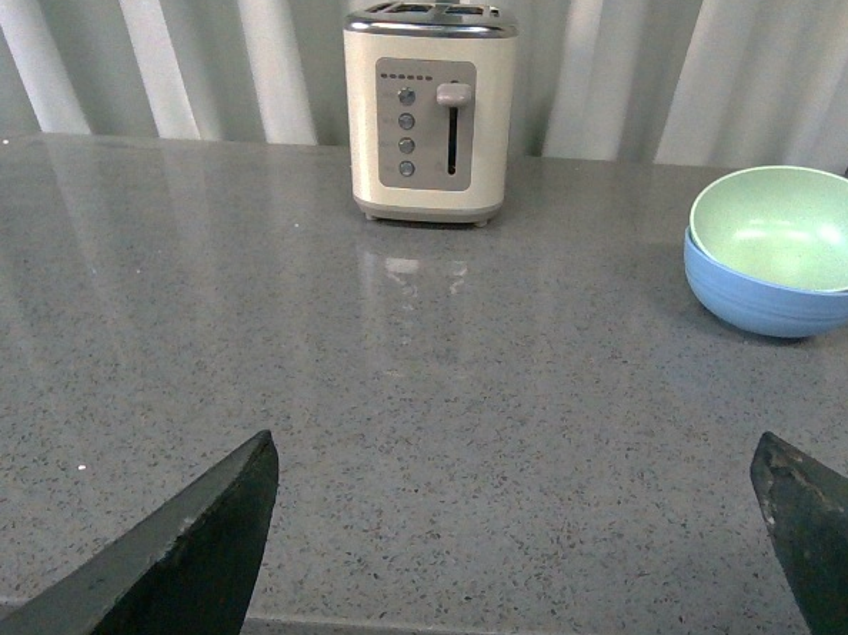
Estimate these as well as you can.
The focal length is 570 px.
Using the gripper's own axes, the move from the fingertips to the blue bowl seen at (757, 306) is 191mm to the right, 103mm down and 256mm forward.
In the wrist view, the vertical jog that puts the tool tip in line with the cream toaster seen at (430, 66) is 26mm up.
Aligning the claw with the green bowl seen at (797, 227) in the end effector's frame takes 256mm to the right and 79mm down.
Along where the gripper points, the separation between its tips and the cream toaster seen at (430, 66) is 433mm.
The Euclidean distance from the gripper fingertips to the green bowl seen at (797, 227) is 435mm.
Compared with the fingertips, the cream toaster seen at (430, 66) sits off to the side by 29mm to the left.
